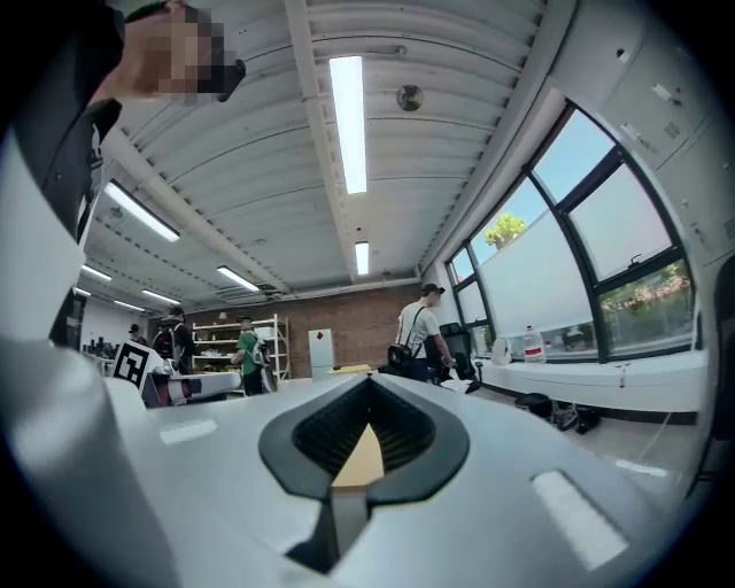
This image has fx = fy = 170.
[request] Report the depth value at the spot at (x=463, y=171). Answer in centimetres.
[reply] Its depth is about 183 centimetres.
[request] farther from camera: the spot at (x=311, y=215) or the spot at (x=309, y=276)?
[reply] The spot at (x=309, y=276) is more distant.
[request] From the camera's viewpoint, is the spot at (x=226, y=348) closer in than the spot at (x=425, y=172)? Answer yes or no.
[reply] No.
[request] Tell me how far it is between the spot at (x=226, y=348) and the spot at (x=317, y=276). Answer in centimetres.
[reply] That's roughly 311 centimetres.
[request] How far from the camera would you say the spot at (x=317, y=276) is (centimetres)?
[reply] About 413 centimetres.
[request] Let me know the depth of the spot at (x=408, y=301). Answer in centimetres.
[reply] Maybe 452 centimetres.
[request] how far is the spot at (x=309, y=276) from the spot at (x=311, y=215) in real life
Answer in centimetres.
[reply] I'd say 206 centimetres.
